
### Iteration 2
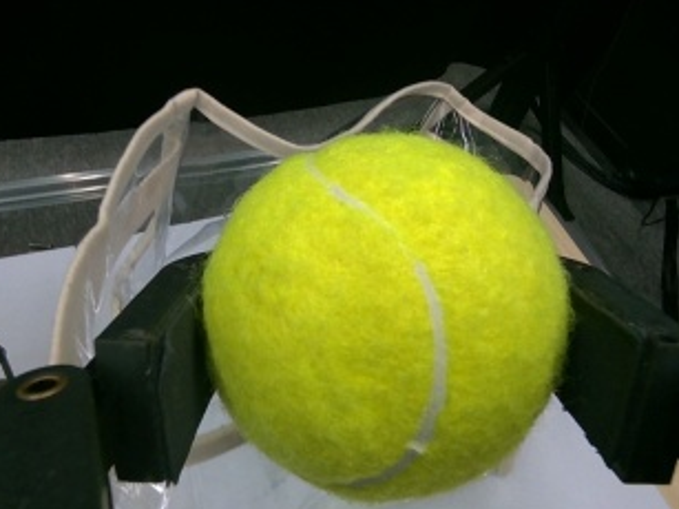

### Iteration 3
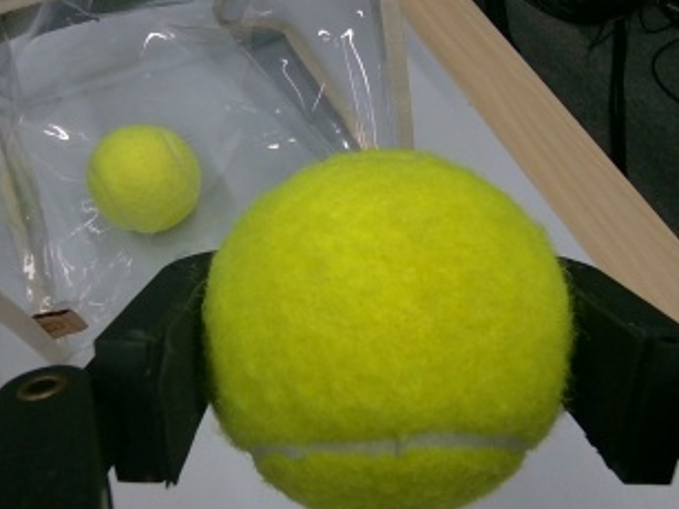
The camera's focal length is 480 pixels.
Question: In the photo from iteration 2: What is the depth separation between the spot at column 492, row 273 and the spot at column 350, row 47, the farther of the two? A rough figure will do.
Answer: ~121 cm

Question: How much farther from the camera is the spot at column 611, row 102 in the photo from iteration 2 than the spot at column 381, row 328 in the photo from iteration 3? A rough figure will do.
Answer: 137 cm

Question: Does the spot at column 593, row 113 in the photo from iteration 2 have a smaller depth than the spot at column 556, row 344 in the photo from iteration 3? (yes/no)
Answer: No

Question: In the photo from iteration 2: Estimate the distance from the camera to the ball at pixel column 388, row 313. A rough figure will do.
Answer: ~7 cm

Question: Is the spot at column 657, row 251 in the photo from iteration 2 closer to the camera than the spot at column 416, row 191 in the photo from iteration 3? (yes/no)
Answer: No

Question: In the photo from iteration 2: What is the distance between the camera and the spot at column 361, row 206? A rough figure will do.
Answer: ~7 cm

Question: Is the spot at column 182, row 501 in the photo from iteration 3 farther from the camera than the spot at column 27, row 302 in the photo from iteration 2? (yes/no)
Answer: No

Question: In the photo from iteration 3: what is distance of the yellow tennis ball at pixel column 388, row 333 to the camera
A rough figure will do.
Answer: ~7 cm

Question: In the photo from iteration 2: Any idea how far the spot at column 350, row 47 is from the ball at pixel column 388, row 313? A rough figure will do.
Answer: ~134 cm

